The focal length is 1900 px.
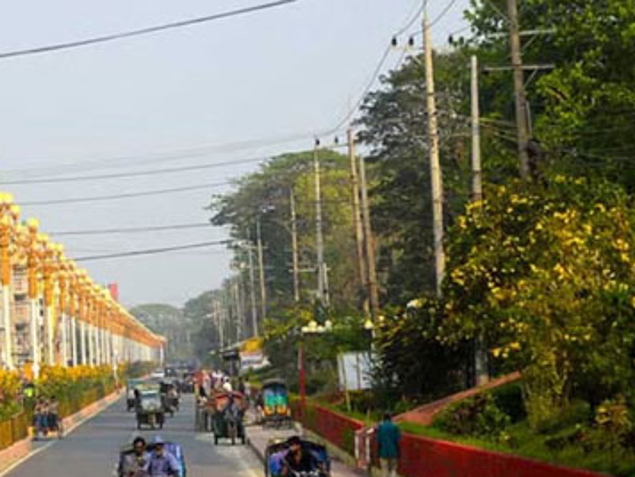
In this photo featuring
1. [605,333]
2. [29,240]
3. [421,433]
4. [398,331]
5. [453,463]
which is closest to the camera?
[605,333]

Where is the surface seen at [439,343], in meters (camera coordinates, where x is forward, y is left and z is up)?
(49.49, -3.15, -2.72)

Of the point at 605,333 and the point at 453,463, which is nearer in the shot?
the point at 605,333

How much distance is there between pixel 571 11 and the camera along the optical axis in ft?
225

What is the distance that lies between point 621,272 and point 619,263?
16 cm

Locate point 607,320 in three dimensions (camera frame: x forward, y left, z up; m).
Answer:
(23.45, -3.53, -1.00)

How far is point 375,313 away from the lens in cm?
6156

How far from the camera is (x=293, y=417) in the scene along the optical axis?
246 feet

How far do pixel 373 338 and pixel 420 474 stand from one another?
1808 centimetres

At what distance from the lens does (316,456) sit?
1103 inches

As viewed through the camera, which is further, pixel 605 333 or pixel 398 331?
pixel 398 331

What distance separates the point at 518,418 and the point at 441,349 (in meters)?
8.61

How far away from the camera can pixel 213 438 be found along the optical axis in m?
68.6

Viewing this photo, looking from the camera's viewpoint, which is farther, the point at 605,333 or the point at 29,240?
the point at 29,240

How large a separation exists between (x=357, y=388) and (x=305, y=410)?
6149 mm

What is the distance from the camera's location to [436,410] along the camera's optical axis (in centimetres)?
4613

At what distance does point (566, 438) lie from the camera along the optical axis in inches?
1293

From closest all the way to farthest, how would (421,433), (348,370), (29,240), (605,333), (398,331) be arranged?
1. (605,333)
2. (421,433)
3. (398,331)
4. (348,370)
5. (29,240)

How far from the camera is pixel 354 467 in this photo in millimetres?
46810

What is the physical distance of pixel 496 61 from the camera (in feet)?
235

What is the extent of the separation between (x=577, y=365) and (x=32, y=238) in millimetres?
46515

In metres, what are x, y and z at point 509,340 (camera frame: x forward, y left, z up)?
(36.21, -3.61, -1.92)

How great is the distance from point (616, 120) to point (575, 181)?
13.3 metres
